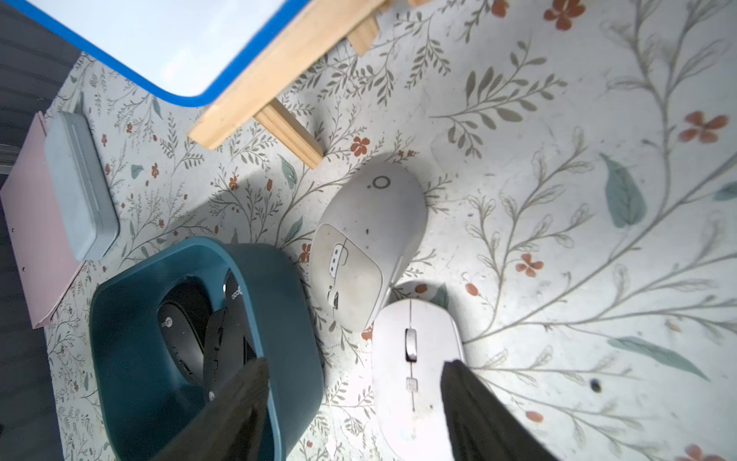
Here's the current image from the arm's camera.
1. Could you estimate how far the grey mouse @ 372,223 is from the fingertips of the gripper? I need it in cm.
7.5 centimeters
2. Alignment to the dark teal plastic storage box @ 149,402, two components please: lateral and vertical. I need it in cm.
left: 22.4 centimeters and down: 19.5 centimeters
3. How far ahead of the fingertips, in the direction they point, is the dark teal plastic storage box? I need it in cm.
10.5 centimeters
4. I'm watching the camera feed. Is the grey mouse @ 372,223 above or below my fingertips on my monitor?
above
